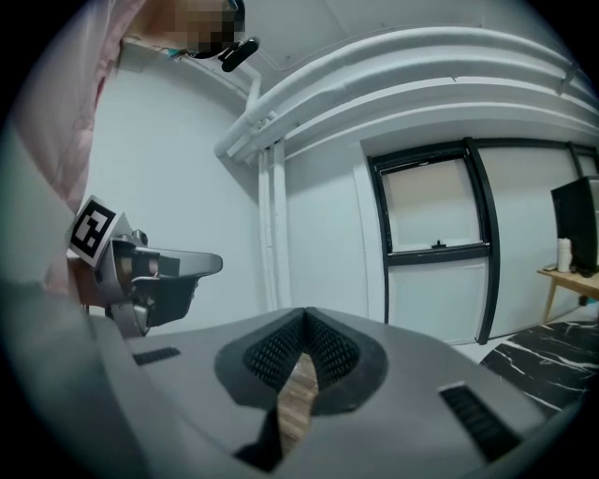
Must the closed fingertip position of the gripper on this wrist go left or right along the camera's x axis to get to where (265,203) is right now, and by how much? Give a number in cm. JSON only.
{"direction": "left", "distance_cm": 31.0}

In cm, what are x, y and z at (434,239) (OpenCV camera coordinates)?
(101.8, 2.2, 87.2)

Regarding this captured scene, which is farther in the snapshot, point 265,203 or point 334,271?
point 265,203

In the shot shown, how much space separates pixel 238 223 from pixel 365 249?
3.642 feet

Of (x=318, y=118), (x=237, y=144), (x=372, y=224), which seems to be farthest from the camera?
(x=237, y=144)

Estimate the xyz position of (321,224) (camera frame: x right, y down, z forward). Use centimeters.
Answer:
(13.2, -10.1, 107.3)

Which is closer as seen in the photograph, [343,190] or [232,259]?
[343,190]

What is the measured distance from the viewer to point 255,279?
132.5cm

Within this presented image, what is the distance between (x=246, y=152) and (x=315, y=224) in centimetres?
94.5

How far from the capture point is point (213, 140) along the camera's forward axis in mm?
1073

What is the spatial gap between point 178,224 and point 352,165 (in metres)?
1.35

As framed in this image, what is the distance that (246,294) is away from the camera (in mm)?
1225

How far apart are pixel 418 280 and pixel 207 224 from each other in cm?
176.7

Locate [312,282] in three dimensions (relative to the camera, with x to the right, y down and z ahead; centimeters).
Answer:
(6.3, 36.4, 111.0)

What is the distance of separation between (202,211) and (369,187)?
4.174 ft

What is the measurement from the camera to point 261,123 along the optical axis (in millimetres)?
1133

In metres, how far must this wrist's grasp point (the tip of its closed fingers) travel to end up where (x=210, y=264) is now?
0.12

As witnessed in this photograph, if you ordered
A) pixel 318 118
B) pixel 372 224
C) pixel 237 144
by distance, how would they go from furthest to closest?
pixel 237 144, pixel 318 118, pixel 372 224

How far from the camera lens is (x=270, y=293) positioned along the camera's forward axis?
106.6 centimetres

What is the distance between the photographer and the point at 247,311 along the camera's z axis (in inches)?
47.32

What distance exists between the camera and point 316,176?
43.33 inches

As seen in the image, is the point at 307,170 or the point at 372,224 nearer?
the point at 372,224

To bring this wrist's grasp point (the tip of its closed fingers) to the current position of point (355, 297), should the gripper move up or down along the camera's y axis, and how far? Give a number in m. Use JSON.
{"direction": "down", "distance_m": 0.374}

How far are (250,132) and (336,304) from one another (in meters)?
1.63

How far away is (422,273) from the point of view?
0.91 m

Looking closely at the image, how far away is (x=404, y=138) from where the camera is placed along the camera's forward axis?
31.81 inches

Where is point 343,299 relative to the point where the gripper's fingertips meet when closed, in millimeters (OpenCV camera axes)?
(290, 406, 859)
